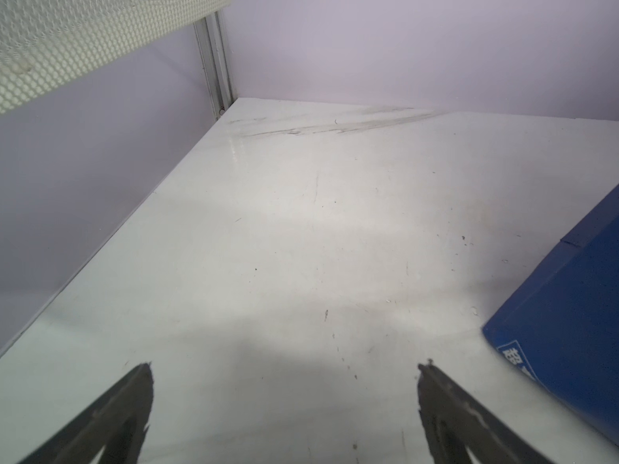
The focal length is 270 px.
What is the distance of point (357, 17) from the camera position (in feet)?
1.14

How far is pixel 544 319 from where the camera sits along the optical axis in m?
0.14

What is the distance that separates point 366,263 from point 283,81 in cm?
33.4

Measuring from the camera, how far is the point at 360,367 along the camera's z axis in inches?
6.27

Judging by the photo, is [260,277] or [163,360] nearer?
[163,360]

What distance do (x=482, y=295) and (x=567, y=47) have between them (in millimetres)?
321

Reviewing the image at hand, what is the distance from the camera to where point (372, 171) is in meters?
0.28

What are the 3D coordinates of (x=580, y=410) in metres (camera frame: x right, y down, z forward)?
(0.125, 0.077, 0.135)

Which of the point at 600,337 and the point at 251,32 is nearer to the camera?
the point at 600,337

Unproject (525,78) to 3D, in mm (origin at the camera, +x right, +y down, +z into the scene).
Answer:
(263, -177, 350)

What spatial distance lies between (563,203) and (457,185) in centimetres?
8.1

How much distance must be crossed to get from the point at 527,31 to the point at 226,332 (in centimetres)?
43.3

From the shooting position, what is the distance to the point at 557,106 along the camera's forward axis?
0.36 m

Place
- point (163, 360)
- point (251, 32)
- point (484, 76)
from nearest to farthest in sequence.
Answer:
point (163, 360) < point (484, 76) < point (251, 32)

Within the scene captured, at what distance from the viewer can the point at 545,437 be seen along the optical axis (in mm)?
142

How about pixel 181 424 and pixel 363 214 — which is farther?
pixel 363 214

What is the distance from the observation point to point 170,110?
33.3cm

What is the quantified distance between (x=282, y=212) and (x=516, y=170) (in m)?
0.23

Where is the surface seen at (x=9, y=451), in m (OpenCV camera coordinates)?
(-0.161, 0.111, 0.130)

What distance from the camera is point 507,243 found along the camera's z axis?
21.8cm

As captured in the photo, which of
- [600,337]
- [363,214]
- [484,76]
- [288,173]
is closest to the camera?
[600,337]

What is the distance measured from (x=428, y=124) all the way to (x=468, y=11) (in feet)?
0.40

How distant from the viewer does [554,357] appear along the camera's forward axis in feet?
0.45
